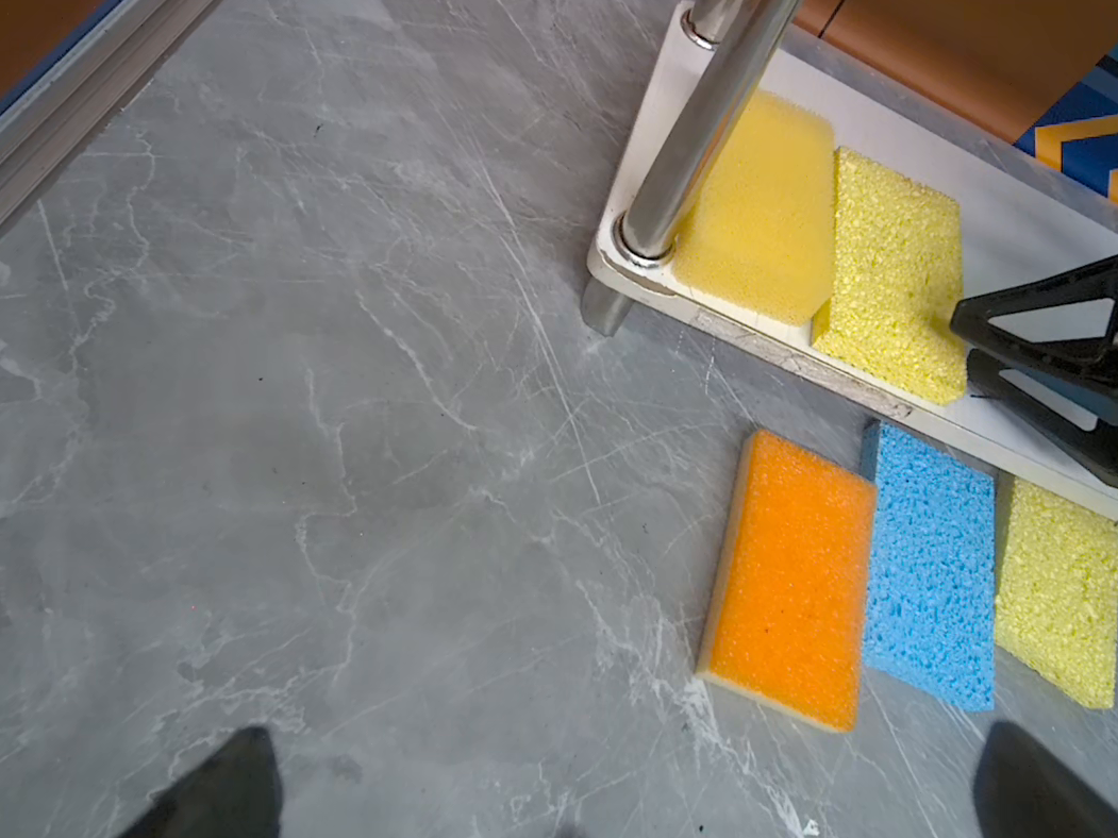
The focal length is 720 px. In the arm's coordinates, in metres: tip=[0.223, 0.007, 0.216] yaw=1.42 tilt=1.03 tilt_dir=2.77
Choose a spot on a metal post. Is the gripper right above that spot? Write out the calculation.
Metal post: pixel (714, 118)
Spot straight below the gripper: (429, 793)
Error right in the picture ≈ 0.057 m
Error up in the picture ≈ 0.195 m
Picture right, in the arm's axes = (cos(yaw), sin(yaw)) = (cos(1.42), sin(1.42)) = (0.150, 0.989)
Picture up, in the arm's axes = (-sin(yaw), cos(yaw)) = (-0.989, 0.150)
Move = error right × picture right + error up × picture up = 0.057 × (0.150, 0.989) + 0.195 × (-0.989, 0.150) = (-0.184, 0.086) m
New position = tip + move = (0.223, 0.007) + (-0.184, 0.086) = (0.039, 0.093) m
Distance to move = √((-0.184)² + 0.086²) = 0.203 m
Lined up (within 0.02 m)? 0.203 ≥ 0.02, so no
